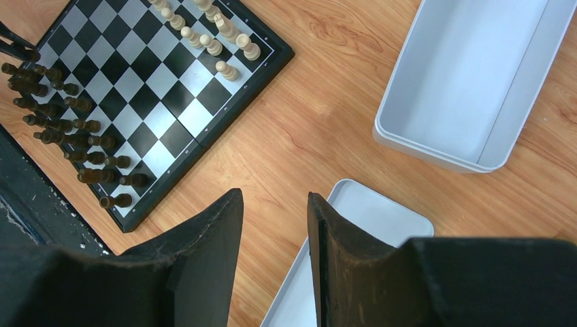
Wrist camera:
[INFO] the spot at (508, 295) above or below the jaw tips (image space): below
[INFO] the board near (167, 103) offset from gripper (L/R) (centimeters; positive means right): -13.0
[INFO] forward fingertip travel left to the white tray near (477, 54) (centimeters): 17.0
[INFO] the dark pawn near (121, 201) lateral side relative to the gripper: left
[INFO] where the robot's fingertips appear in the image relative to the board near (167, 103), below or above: below
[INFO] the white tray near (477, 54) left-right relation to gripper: right
